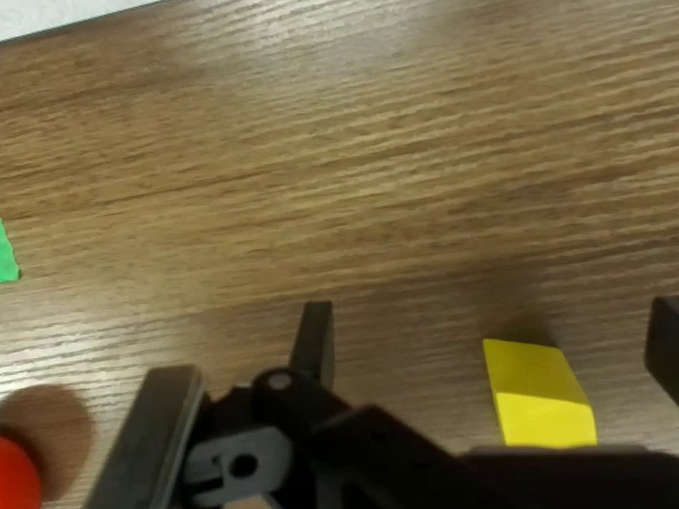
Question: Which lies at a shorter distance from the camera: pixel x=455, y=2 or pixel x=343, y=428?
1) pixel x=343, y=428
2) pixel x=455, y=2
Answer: 1

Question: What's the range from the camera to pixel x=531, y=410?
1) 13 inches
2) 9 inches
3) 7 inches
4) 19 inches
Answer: 3

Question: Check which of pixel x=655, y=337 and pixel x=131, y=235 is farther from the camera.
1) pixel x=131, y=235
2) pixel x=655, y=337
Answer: 1

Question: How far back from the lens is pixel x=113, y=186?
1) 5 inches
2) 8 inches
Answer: 2

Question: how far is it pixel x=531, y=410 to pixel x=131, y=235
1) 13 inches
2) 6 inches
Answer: 2

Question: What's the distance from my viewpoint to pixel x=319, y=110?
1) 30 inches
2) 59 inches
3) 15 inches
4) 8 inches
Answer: 4

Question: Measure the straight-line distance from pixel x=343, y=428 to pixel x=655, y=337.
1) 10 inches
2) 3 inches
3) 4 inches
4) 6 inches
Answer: 3

